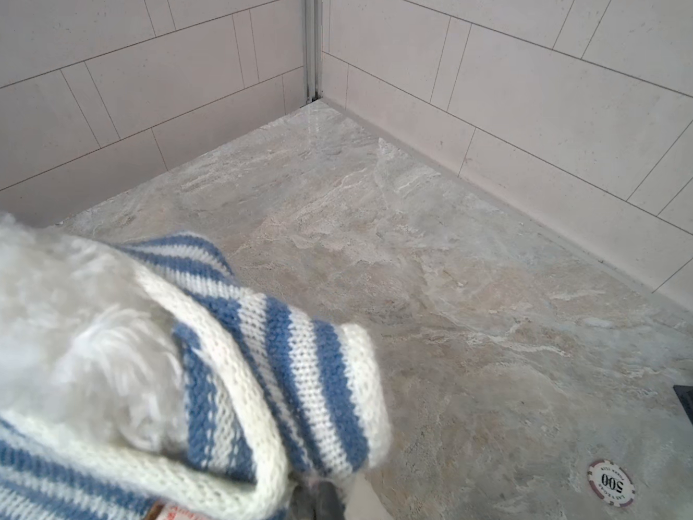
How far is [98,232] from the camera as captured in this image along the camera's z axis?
539 millimetres

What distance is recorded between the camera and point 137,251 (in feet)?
0.339

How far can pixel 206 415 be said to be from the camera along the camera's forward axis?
0.255 feet

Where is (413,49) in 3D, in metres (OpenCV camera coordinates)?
(0.108, -0.332, 0.664)

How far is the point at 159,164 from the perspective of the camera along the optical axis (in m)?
0.701

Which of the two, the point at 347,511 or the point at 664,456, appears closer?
the point at 347,511

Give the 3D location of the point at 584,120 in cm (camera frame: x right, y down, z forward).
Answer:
(30.9, -16.7, 52.7)

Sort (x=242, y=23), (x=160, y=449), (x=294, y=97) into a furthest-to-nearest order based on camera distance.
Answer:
(x=294, y=97), (x=242, y=23), (x=160, y=449)

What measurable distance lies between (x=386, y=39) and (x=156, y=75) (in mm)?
416

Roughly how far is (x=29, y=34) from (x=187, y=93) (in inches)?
9.45

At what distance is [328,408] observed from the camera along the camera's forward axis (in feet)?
0.291

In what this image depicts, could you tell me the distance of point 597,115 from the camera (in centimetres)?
51.6

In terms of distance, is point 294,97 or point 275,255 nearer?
point 275,255

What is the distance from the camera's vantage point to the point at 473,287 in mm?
512

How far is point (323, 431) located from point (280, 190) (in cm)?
57.1

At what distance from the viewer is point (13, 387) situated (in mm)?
62

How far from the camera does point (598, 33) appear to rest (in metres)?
0.484

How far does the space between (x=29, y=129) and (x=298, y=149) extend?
44.0cm

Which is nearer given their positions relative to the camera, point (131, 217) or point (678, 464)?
point (678, 464)

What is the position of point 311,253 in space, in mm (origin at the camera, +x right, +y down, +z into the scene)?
(-57, -6, 538)

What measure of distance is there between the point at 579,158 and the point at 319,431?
1.944 feet

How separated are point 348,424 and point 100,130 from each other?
71.7 cm

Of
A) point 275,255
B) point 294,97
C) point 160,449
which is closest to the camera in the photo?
point 160,449
